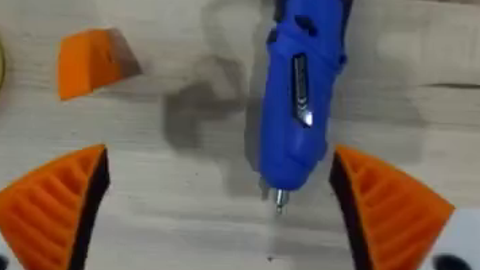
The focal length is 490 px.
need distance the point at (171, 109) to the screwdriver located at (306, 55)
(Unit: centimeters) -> about 11.3cm
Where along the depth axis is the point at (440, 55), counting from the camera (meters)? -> about 0.374m
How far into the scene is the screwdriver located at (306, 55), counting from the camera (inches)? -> about 13.0in
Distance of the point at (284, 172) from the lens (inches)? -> about 13.6in
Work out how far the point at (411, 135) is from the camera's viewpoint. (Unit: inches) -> about 15.2in
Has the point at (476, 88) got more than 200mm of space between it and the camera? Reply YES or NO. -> YES
